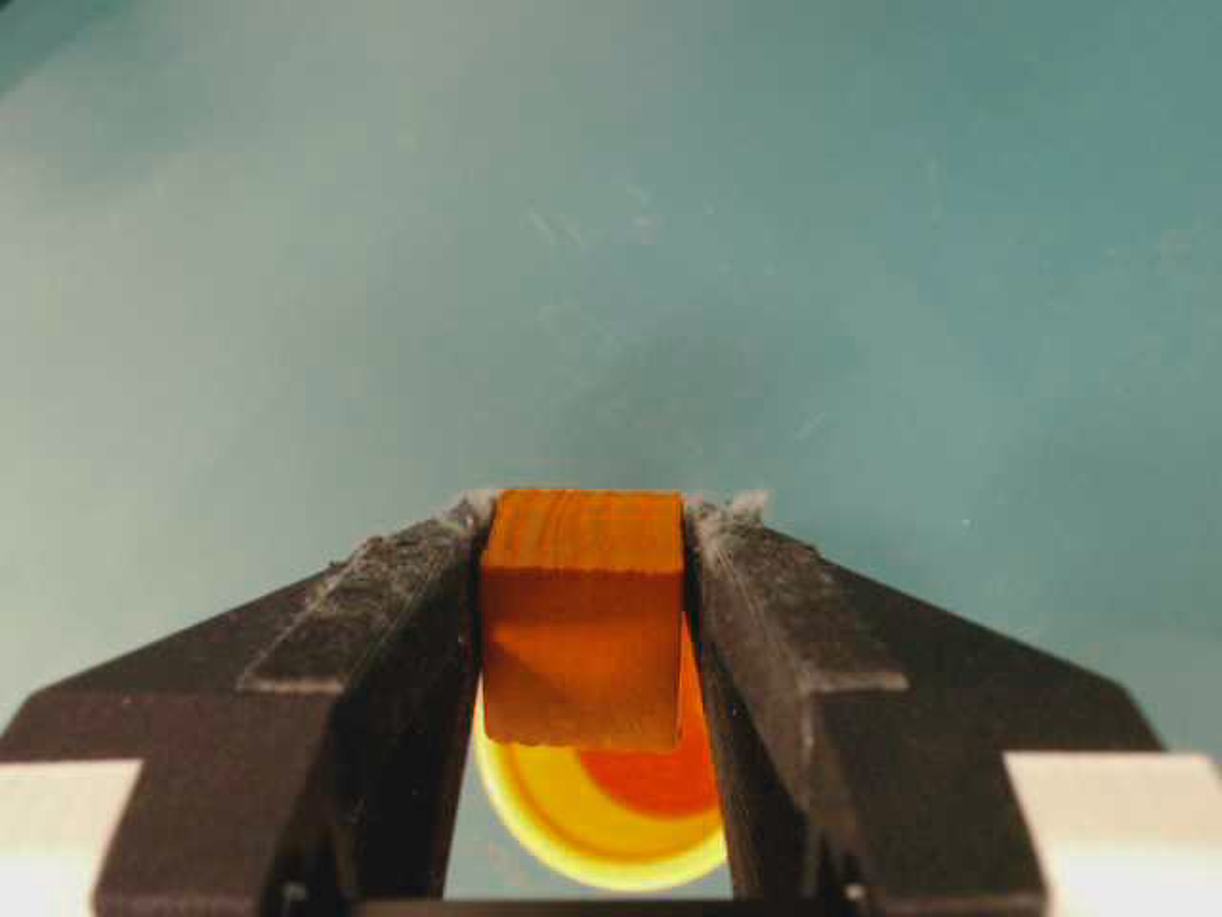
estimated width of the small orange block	21 mm
